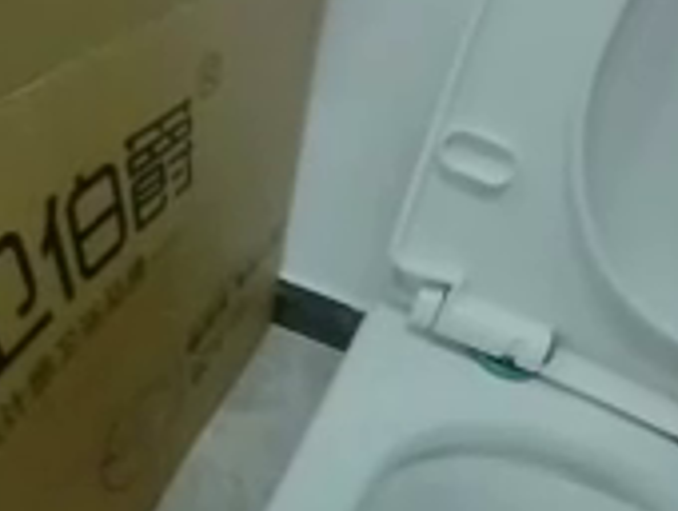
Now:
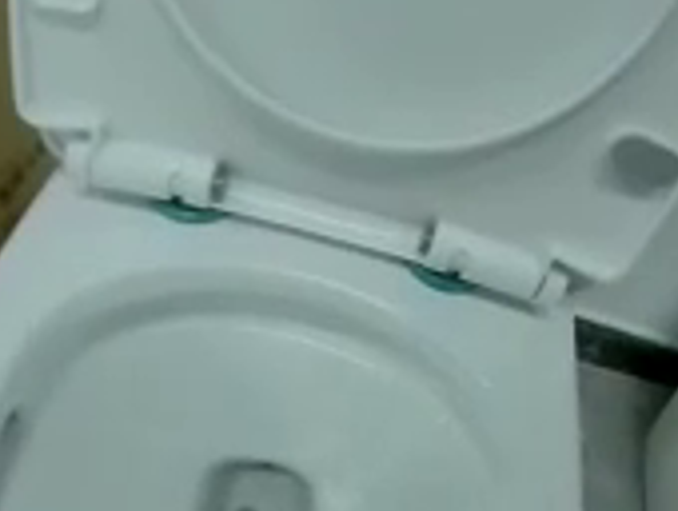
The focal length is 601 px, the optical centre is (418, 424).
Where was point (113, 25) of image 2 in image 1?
[514, 201]
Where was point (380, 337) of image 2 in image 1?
[650, 506]
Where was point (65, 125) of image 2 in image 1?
[426, 274]
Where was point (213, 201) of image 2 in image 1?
[540, 367]
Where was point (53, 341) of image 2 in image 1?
[383, 473]
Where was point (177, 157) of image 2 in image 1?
[523, 324]
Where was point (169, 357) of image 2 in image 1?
[451, 492]
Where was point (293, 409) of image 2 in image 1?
out of view
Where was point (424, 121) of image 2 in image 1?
out of view
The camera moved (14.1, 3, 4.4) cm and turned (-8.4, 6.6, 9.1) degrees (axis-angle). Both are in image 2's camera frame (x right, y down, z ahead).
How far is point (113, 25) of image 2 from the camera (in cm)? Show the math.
Same point in image 1: (514, 201)
Lens distortion: too large to triangulate
Depth by eye ≈ 24.5 cm
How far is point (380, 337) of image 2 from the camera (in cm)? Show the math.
Same point in image 1: (650, 506)
Lens distortion: too large to triangulate
Depth by eye ≈ 38.3 cm
